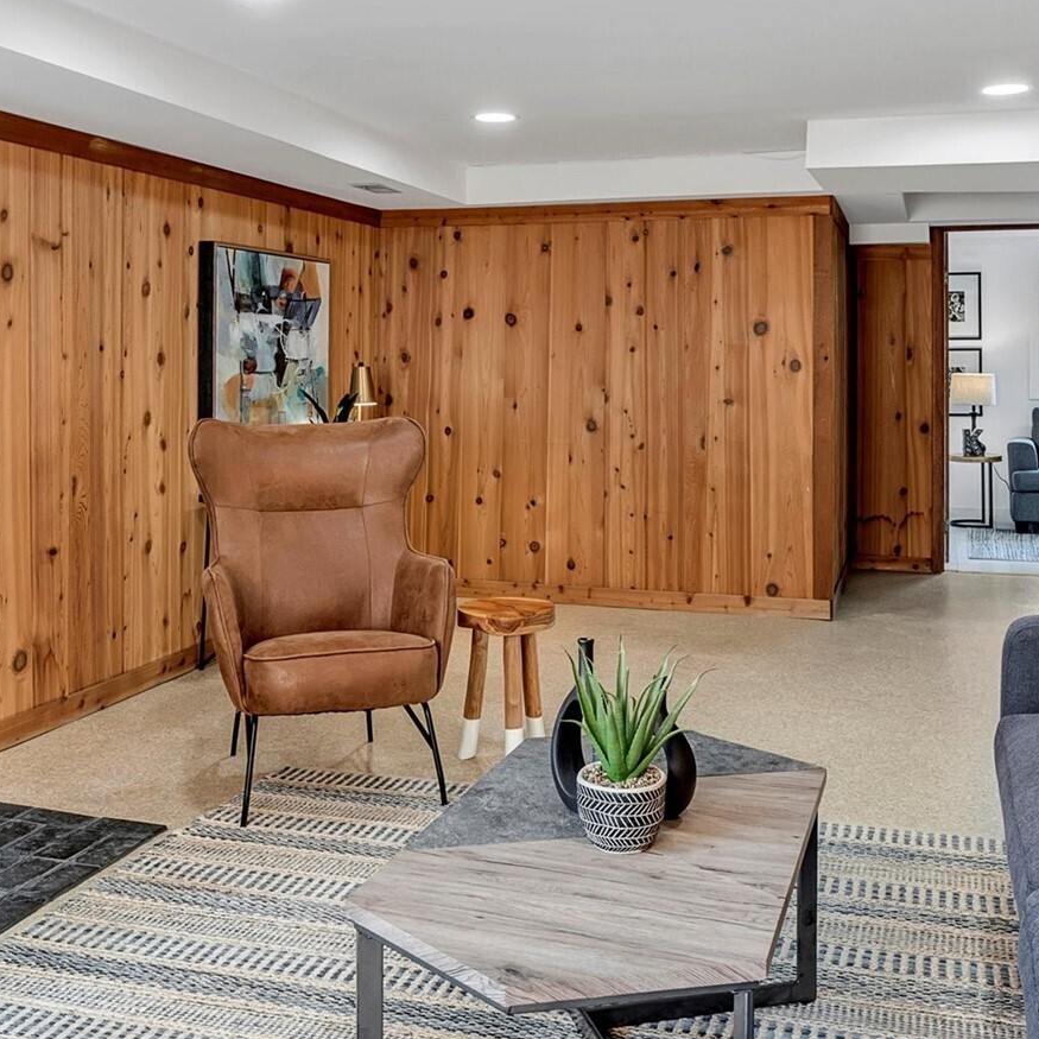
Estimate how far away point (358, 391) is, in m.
6.223
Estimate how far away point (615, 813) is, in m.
2.025
